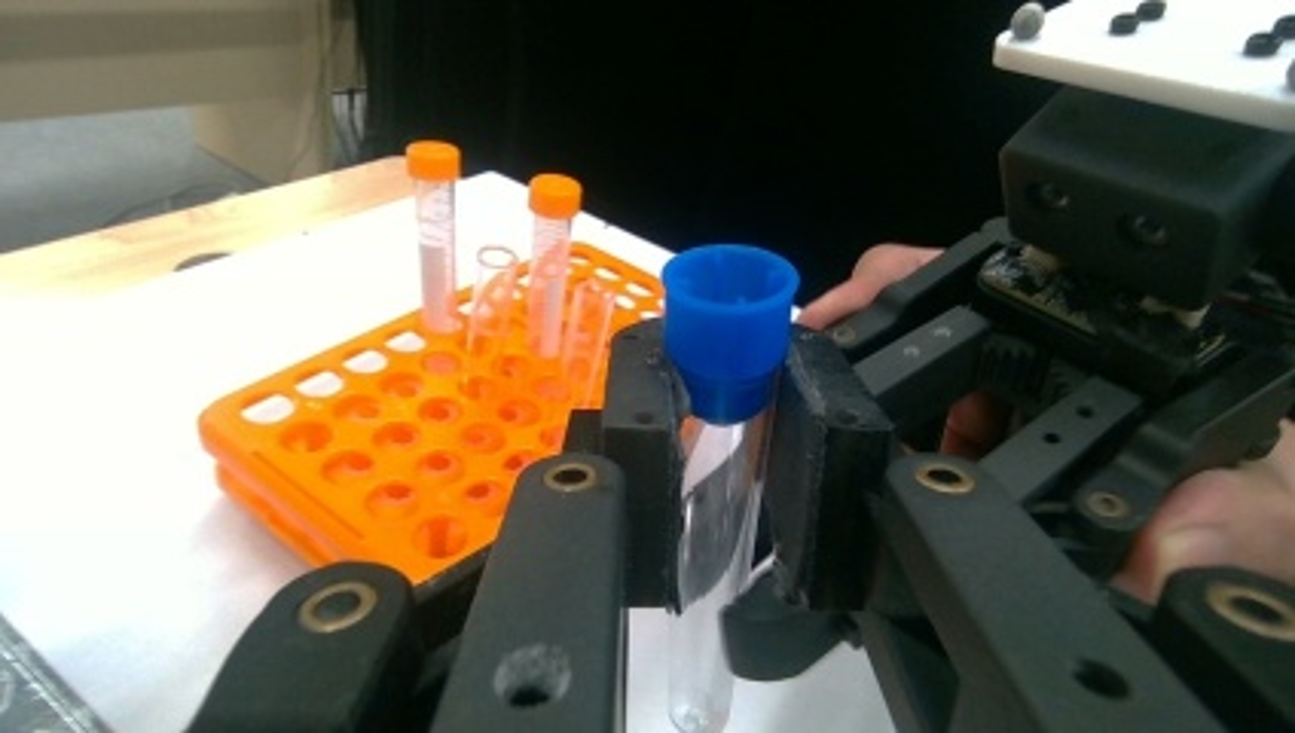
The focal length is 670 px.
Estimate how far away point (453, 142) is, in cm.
139.9
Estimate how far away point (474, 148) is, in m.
1.422
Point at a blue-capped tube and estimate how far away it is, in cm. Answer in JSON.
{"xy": [731, 282], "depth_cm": 9.6}
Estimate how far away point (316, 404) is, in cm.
25.5
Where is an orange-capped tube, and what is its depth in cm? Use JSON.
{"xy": [554, 190], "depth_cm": 27.0}
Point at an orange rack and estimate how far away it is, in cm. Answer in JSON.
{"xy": [371, 447], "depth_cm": 24.6}
